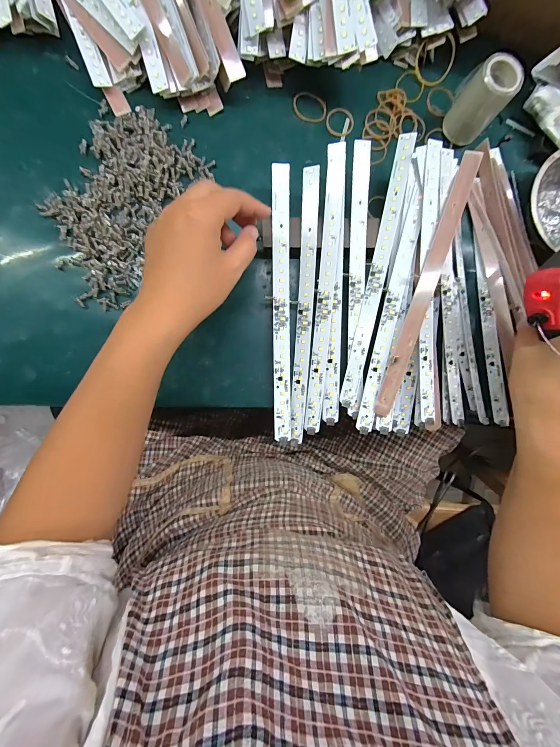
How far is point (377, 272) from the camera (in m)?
0.323
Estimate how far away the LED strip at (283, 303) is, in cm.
32.5
